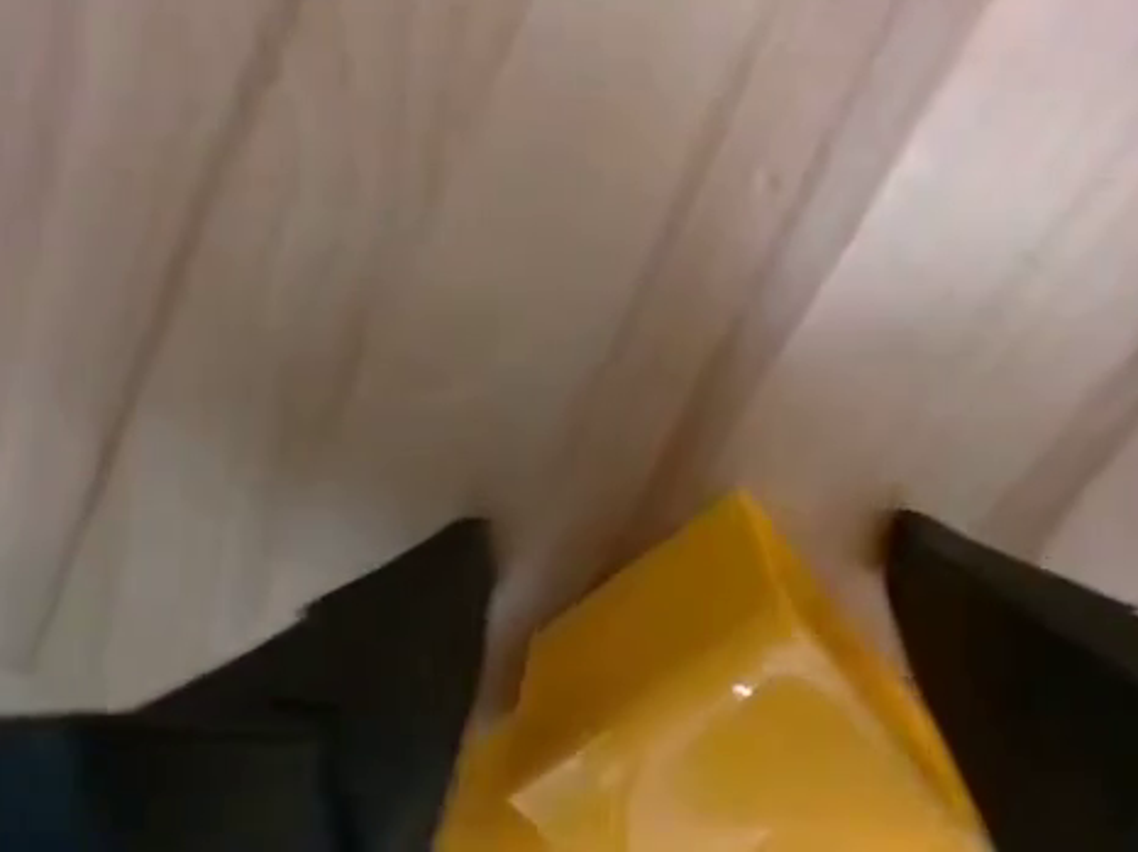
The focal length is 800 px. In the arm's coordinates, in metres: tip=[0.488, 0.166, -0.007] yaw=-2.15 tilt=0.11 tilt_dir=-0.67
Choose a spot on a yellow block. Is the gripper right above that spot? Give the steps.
Yellow block: pixel (726, 684)
Where the gripper would land: (696, 550)
Gap right in the image ≈ 0.001 m
Gap up in the image ≈ -0.002 m
Image right, in the arm's axes = (cos(yaw), sin(yaw)) = (cos(-2.15), sin(-2.15)) = (-0.547, -0.837)
Image up, in the arm's axes = (-sin(yaw), cos(yaw)) = (0.837, -0.547)
Move = gap right × image right + gap up × image up = 0.001 × (-0.547, -0.837) + (-0.002) × (0.837, -0.547) = (-0.002, 0.000) m
Target = tip + move = (0.488, 0.166) + (-0.002, 0.000) = (0.486, 0.166) m
Distance to move = √((-0.002)² + 0.000²) = 0.002 m
Lined up (within 0.02 m)? 0.002 < 0.02, so yes
